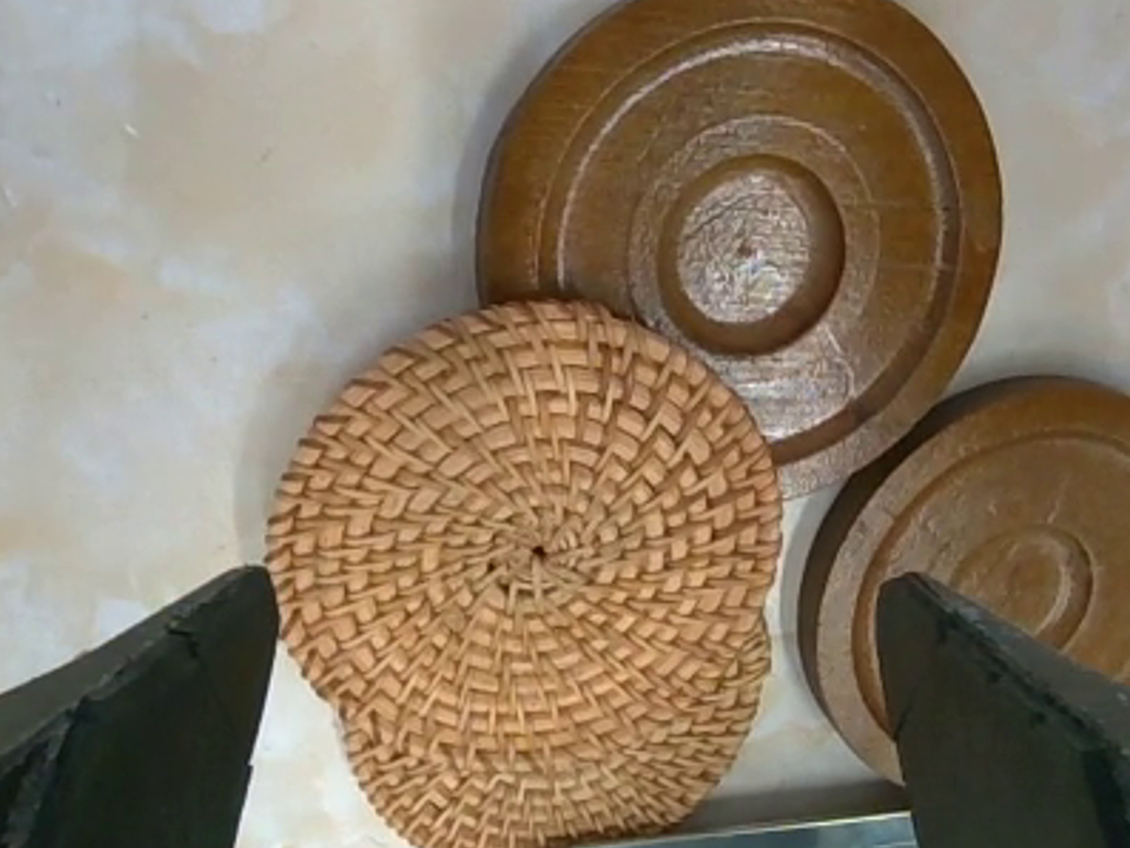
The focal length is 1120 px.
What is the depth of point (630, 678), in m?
0.247
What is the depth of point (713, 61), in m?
0.212
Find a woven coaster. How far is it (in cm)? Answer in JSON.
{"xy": [527, 522], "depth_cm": 22.8}
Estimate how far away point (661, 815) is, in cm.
27.2
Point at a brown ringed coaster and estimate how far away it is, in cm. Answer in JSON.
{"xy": [1051, 499], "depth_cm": 26.1}
